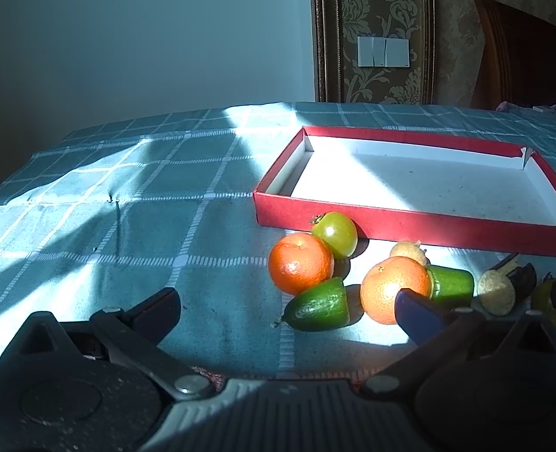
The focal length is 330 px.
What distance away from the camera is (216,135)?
0.509m

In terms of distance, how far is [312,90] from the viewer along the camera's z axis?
0.849 metres

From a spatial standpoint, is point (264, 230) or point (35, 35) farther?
point (35, 35)

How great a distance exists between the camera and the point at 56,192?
15.30 inches

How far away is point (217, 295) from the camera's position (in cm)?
22.4

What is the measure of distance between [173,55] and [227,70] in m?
0.156

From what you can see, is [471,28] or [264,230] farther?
[471,28]

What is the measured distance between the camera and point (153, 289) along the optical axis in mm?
231

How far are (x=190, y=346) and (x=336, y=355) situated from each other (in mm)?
89

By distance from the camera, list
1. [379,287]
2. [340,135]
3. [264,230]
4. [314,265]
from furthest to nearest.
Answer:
[340,135], [264,230], [314,265], [379,287]

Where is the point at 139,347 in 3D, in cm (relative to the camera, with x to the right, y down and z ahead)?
(-3.6, 3.2, 7.6)

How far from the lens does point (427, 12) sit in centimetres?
75.4

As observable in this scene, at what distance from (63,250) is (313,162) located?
0.994 ft

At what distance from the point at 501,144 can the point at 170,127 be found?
1.841ft

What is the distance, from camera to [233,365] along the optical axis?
17.5 centimetres

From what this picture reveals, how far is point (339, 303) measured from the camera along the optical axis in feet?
0.587

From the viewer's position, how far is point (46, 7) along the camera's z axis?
58.7cm

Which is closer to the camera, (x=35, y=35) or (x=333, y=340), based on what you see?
(x=333, y=340)

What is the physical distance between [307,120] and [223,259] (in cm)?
37.1

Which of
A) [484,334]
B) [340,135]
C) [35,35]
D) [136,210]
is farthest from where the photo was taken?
[35,35]

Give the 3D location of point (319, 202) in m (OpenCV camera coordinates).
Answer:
(0.033, -0.018, 0.252)

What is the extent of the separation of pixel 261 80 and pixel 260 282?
29.34 inches

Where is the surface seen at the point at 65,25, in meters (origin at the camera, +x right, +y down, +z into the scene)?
(-0.606, -0.550, 0.636)
